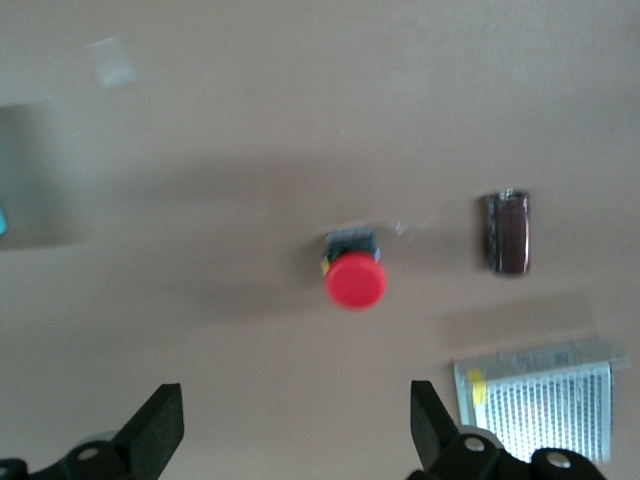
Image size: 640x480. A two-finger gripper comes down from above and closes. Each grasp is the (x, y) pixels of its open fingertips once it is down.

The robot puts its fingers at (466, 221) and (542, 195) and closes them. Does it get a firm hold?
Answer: Yes

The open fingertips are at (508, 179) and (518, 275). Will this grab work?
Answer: Yes

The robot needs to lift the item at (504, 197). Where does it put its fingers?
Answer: [[473, 235], [535, 227]]

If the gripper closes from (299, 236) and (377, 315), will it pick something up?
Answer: Yes

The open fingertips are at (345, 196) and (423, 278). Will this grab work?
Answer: No

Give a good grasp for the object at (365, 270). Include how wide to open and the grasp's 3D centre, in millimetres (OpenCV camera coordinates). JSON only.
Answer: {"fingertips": [[310, 271], [396, 260]], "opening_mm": 61, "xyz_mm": [21, 15, 271]}

